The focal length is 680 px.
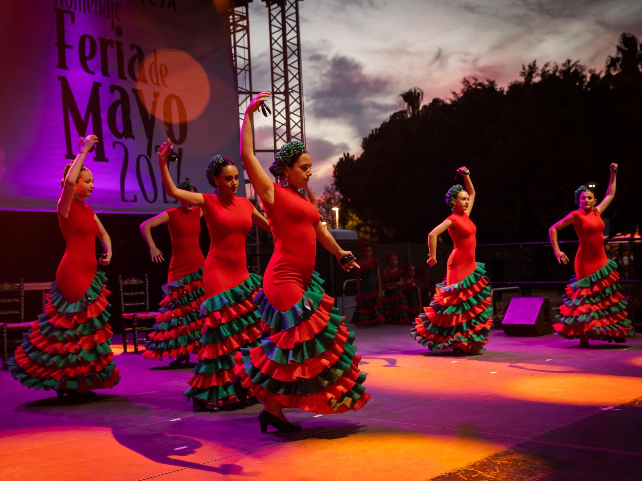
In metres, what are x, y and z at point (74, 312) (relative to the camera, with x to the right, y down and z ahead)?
(-1.95, 0.57, 5.36)

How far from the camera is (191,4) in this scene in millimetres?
11244

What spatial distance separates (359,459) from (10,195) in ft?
22.9

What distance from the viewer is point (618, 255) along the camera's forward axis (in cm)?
1262

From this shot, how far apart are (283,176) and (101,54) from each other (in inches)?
271

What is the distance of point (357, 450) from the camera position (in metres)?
3.62

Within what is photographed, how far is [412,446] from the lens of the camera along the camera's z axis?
3673 mm

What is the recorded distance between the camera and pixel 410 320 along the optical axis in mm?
11609

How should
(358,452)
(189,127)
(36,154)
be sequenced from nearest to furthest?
(358,452), (36,154), (189,127)

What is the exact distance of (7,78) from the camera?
29.1 feet

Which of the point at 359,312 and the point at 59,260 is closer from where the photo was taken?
the point at 59,260

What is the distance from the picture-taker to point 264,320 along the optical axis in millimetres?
4124

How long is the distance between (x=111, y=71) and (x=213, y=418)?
7020mm

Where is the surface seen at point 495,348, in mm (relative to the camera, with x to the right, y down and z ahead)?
(2047, 1267, 8014)

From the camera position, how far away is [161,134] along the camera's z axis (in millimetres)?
10614

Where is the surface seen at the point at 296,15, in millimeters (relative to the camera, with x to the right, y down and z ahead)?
(-471, -4339, 13127)

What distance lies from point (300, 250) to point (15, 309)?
709 cm

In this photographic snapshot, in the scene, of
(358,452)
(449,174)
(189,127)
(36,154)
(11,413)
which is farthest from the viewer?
(449,174)

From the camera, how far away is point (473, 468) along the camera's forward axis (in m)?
3.19

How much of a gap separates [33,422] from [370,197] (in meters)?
24.3

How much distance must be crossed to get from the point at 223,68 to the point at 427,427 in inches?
347

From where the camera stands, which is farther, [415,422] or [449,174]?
[449,174]
